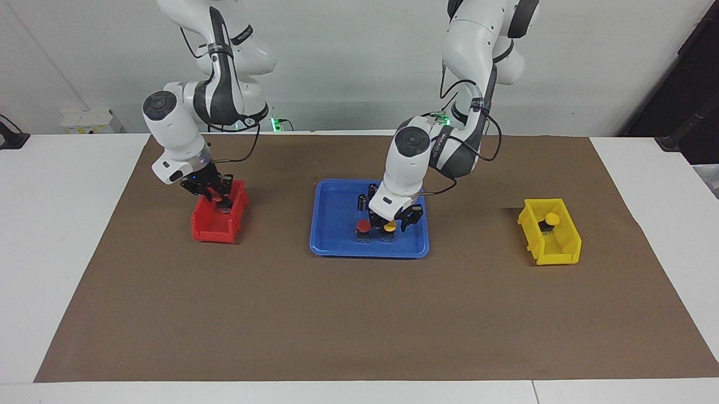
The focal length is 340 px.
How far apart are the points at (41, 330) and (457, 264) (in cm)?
105.8
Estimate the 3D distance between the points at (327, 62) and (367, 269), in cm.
116.4
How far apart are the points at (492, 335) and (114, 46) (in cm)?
194.1
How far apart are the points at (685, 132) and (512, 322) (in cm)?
101.1
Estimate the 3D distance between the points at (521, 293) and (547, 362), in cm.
16.9
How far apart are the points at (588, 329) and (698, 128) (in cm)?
89.2
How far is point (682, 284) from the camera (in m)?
0.941
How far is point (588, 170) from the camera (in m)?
1.172
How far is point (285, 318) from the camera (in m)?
0.863
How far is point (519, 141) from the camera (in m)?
1.242
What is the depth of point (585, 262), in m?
0.965
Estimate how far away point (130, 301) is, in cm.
87.9
